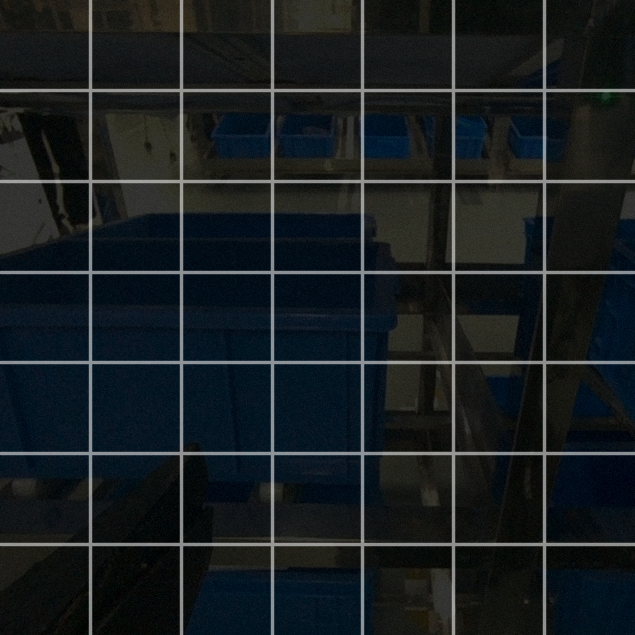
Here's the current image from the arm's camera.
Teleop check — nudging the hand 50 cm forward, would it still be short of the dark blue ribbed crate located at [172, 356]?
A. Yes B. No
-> B
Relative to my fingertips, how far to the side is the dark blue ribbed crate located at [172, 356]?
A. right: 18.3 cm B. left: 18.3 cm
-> B
